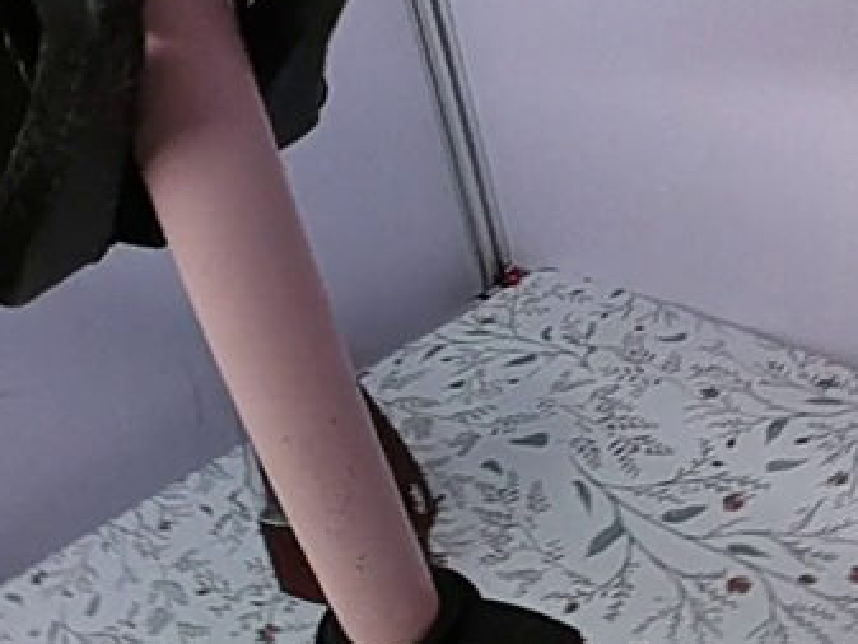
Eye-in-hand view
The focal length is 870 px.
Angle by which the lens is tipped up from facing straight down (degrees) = 63
